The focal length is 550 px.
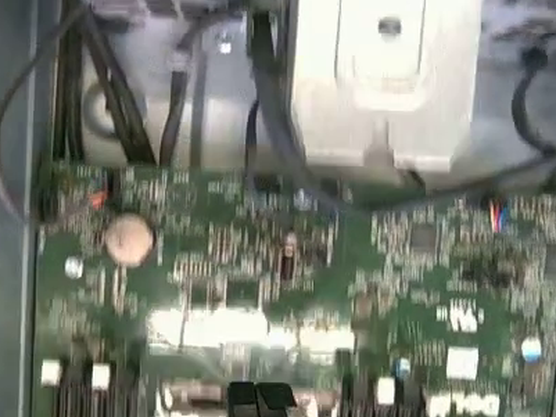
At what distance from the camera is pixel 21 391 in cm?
22.6

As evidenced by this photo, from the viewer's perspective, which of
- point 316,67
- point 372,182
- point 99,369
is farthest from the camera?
point 372,182

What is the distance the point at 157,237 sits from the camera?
231 millimetres

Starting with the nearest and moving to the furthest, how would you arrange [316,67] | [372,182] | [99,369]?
1. [316,67]
2. [99,369]
3. [372,182]

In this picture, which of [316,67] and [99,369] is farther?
[99,369]

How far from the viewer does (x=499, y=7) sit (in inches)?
7.44

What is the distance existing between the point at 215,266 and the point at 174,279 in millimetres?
19

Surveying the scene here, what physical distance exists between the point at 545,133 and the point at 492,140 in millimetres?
24

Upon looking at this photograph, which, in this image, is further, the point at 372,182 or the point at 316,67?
the point at 372,182

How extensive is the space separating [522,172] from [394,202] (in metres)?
0.05

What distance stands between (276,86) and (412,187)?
0.336 ft

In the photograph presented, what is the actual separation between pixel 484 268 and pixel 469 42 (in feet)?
0.40

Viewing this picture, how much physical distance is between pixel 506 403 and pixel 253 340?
11.5cm

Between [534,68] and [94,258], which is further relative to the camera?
[534,68]

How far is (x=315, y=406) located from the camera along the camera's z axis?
9.62 inches

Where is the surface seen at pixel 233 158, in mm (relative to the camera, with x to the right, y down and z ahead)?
(-20, -22, 243)

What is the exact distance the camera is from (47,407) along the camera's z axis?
0.23 m

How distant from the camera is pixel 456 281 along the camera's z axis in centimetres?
24.4

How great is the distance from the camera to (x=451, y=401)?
250 mm

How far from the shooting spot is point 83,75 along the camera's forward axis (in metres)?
0.24

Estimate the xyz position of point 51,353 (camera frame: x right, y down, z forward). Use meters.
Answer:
(-0.099, 0.064, 0.232)

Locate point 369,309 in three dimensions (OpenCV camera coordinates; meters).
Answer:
(0.039, 0.043, 0.242)

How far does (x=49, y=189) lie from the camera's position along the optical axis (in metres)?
0.22
